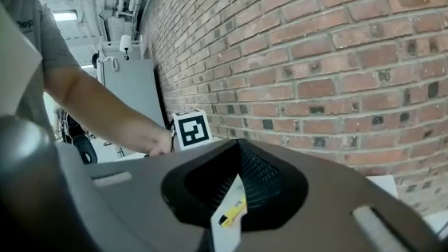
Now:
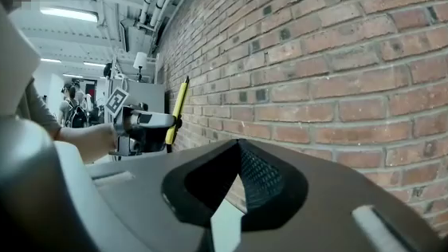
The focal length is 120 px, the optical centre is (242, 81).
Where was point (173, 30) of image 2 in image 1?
[152, 9]
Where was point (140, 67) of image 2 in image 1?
[126, 49]
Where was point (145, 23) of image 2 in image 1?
[123, 10]
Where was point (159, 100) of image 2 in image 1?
[150, 76]
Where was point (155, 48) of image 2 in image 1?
[136, 34]
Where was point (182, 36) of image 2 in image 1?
[162, 10]
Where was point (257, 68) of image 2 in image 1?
[224, 8]
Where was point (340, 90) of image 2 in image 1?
[281, 2]
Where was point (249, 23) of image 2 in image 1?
out of view
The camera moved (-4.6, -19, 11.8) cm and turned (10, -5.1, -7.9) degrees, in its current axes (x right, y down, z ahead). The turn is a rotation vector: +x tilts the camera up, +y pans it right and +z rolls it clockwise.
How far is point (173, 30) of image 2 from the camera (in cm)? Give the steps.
Match in image 1: (152, 9)
Lens distortion: too large to triangulate
Estimated depth ≈ 133.0 cm
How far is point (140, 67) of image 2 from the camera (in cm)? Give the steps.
Match in image 1: (126, 49)
Lens distortion: too large to triangulate
Estimated depth ≈ 111.5 cm
